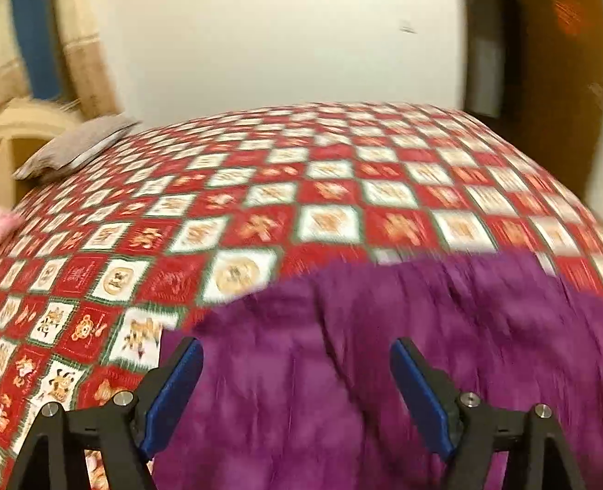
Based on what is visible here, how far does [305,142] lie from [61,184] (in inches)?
36.99

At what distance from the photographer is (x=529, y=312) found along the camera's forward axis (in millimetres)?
214

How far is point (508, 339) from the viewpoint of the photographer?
0.20 meters

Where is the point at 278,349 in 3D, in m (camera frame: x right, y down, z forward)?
(-0.018, 0.083, 0.217)

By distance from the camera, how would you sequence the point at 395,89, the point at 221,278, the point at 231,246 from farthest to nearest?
the point at 395,89, the point at 231,246, the point at 221,278

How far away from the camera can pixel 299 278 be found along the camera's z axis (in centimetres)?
28.3

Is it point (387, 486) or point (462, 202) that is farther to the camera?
point (462, 202)

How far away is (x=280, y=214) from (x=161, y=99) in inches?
79.16

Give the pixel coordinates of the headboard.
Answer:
(6, 130)

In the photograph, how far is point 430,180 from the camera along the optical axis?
0.48 m

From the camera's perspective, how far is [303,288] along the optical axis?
26.9 centimetres

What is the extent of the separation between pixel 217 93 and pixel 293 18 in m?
0.77

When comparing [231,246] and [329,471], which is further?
[231,246]

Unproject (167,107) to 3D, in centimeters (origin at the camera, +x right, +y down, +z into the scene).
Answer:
(-100.9, -106.5, 182.3)

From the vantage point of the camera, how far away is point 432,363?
0.640ft

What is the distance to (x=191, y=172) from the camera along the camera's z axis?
598 millimetres

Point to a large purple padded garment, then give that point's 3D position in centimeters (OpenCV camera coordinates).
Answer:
(385, 384), at (6.2, 10.1, 18.5)

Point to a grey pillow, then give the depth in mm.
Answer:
(75, 148), 866 mm

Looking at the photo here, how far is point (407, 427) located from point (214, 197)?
457mm

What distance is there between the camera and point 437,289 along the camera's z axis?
0.853 ft
